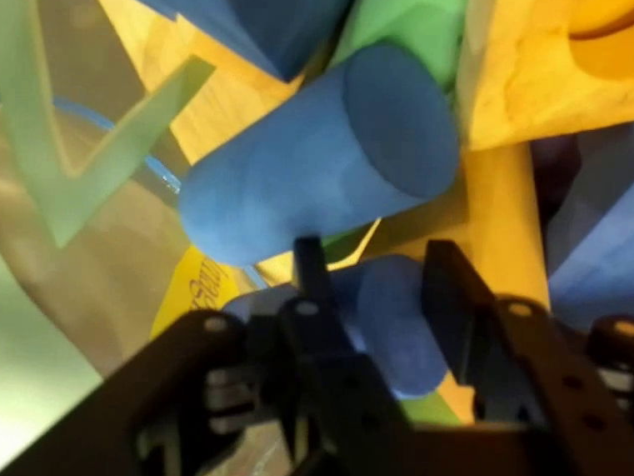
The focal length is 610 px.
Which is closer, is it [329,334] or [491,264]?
[329,334]

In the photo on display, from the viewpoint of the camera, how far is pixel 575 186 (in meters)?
0.199

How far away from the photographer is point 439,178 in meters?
0.149

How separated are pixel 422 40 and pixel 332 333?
77mm

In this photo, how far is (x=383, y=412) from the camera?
0.090m

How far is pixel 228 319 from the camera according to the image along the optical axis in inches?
4.65

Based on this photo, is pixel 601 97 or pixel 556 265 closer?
pixel 601 97

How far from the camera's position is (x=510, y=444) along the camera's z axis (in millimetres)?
95

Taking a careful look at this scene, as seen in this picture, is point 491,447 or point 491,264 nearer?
point 491,447

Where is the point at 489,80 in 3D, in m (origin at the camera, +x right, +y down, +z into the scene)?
(0.040, -0.037, 0.145)

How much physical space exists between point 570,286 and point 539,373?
4.29 inches

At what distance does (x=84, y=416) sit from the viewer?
0.091 metres

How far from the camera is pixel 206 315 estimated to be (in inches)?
4.62

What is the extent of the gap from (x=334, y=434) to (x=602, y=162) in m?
0.139

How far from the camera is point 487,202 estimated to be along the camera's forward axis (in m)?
0.178

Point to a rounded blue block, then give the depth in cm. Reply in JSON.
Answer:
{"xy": [397, 331], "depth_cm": 15.1}

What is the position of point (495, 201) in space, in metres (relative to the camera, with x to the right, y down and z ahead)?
(0.050, -0.011, 0.179)

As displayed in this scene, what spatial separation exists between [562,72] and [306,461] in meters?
0.108
